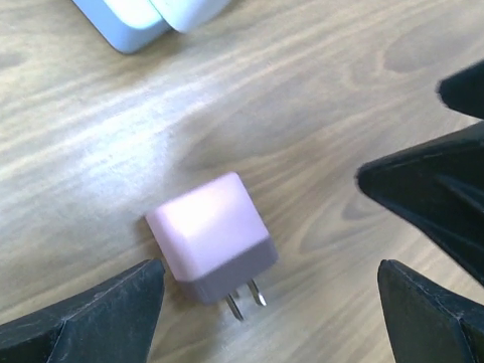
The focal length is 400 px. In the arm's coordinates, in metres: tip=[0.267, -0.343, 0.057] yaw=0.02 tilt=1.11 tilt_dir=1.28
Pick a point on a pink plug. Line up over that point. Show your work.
Pink plug: pixel (213, 238)
Going straight down, the gripper lands at: (247, 268)
Error right in the picture: about -0.016 m
Error up in the picture: about 0.011 m
Picture right, in the arm's axes = (cos(yaw), sin(yaw)) = (cos(0.02), sin(0.02)) = (1.000, 0.020)
Picture up, in the arm's axes = (-sin(yaw), cos(yaw)) = (-0.020, 1.000)
Move = error right * picture right + error up * picture up = -0.016 * (1.000, 0.020) + 0.011 * (-0.020, 1.000) = (-0.016, 0.011) m
Target = tip + move = (0.267, -0.343) + (-0.016, 0.011) = (0.251, -0.332) m
Distance to move = sqrt((-0.016)^2 + 0.011^2) = 0.019 m
Already lined up (within 0.02 m)? 0.019 < 0.02, so yes
